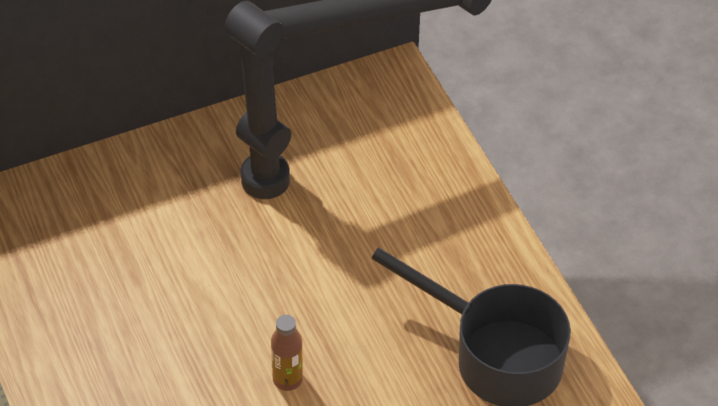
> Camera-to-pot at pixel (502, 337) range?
10.5 feet
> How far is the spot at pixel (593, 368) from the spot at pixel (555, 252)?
3.5 feet
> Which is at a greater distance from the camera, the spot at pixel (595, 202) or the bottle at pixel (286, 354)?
The spot at pixel (595, 202)
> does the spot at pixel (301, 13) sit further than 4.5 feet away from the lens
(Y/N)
Y
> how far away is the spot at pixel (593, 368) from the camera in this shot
10.4 feet
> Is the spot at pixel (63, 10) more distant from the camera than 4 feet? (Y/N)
Y
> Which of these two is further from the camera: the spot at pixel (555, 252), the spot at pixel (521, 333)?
The spot at pixel (555, 252)
